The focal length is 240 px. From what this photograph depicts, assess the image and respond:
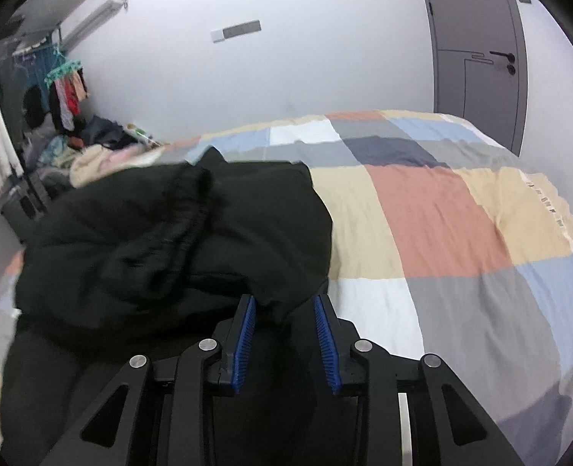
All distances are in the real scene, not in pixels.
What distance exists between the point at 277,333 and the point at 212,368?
0.309 ft

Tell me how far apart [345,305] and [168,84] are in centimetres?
187.4

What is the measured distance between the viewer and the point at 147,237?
15.1cm

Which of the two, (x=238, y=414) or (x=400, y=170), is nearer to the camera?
(x=238, y=414)

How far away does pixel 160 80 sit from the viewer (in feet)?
4.24

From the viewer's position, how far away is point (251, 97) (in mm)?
1451

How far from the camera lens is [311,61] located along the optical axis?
4.149 ft

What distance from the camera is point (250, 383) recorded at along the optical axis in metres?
0.13

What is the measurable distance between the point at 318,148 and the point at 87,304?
1.587ft

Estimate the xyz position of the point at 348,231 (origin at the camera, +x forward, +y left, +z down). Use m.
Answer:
(0.274, -0.075, -0.002)

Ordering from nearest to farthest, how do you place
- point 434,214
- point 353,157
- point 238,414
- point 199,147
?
1. point 238,414
2. point 434,214
3. point 353,157
4. point 199,147

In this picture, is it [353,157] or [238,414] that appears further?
[353,157]

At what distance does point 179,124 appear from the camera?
5.097ft

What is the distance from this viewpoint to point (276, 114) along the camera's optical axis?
1543 millimetres

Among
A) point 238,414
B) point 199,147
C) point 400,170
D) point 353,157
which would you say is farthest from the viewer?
point 199,147

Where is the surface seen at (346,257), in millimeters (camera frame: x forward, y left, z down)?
(245, -64, 26)

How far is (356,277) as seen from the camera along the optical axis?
0.22 m

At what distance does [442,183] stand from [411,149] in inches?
5.41

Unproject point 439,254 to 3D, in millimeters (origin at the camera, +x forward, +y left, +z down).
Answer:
(223, -173, 23)

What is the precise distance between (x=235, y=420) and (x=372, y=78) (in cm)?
181.5

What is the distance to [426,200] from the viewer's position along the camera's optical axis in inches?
11.58

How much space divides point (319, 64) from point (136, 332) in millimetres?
1701

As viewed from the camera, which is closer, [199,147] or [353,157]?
[353,157]
